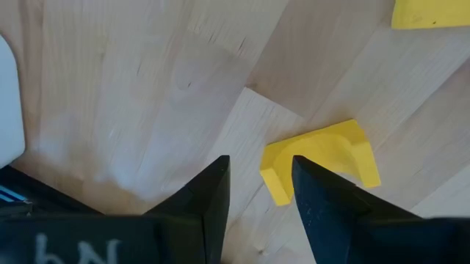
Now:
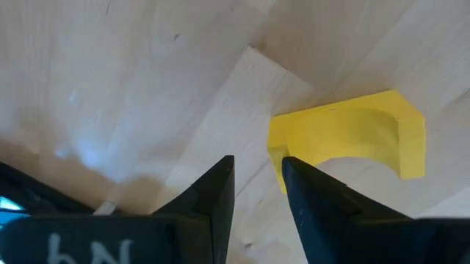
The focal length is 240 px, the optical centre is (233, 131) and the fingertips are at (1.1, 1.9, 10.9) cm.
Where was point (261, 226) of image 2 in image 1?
[270, 233]
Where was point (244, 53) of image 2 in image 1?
[242, 92]
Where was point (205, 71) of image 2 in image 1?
[212, 108]
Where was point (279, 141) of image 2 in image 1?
[271, 165]
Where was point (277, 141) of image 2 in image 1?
[270, 165]
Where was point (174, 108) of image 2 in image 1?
[189, 138]
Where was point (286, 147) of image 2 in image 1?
[277, 170]
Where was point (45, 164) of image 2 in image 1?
[88, 188]
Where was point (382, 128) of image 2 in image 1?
[346, 151]
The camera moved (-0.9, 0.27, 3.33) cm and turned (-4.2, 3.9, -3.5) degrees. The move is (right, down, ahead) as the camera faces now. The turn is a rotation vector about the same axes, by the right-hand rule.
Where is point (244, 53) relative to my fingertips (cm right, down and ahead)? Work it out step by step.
In image 1: (242, 92)
Lens distortion: small
Corrected for the turn = (242, 92) rotated by (4.2, -3.9, 3.5) degrees = (229, 74)
Disparity in y = 74 - 53 = 21 px
Pixels from centre = 74 - 131 = -57 px
Depth = (focal length · move down - pixels from centre · move ahead) / disparity = (240 · 0.27 - (-57) · 3.33) / 21 = (64.8 - (-189.81)) / 21 = 254.61 / 21 = 12.1 cm
Right of the camera = (x - centre x) · depth / focal length = (244 - 233) · 12.1 / 240 = 0.6 cm
Down from the camera = (y - centre y) · depth / focal length = (53 - 131) · 12.1 / 240 = -3.9 cm
From the fingertips = (right, down, depth) - fingertips = (0.6, -3.9, 12.1) - (1.1, 1.9, 10.9) = (-0.5, -5.8, 1.2) cm
Between the fingers? no
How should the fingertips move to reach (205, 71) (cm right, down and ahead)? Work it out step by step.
In image 1: (212, 108)
Lens distortion: small
Corrected for the turn = (212, 108) rotated by (4.2, -3.9, 3.5) degrees = (197, 88)
Disparity in y = 88 - 71 = 17 px
Pixels from centre = 88 - 131 = -43 px
Depth = (focal length · move down - pixels from centre · move ahead) / disparity = (240 · 0.27 - (-43) · 3.33) / 17 = (64.8 - (-143.19)) / 17 = 207.99 / 17 = 12.2 cm
Right of the camera = (x - centre x) · depth / focal length = (205 - 233) · 12.2 / 240 = -1.4 cm
Down from the camera = (y - centre y) · depth / focal length = (71 - 131) · 12.2 / 240 = -3.0 cm
From the fingertips = (right, down, depth) - fingertips = (-1.4, -3.0, 12.2) - (1.1, 1.9, 10.9) = (-2.5, -4.9, 1.3) cm
Between the fingers? no
